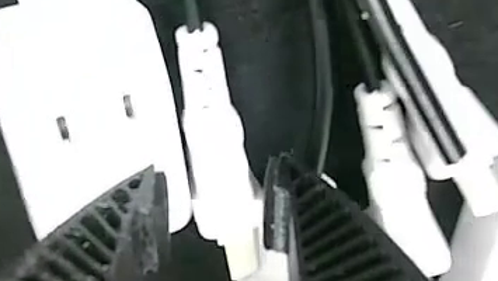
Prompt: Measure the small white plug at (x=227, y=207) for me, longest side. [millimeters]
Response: 53

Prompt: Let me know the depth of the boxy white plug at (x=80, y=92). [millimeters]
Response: 122

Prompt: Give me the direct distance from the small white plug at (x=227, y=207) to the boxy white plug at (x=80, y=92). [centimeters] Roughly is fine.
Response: 4

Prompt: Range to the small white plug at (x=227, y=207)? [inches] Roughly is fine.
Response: 5

